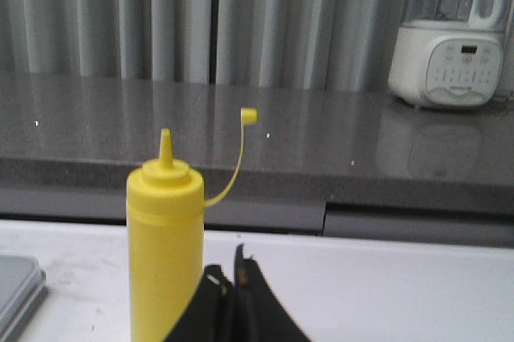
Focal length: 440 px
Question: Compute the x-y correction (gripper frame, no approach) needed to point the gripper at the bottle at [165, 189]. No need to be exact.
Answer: 2 inches to the left, 2 inches down.

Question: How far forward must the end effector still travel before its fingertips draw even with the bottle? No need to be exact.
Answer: 8 inches.

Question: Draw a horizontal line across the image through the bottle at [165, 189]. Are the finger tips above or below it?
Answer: Below.

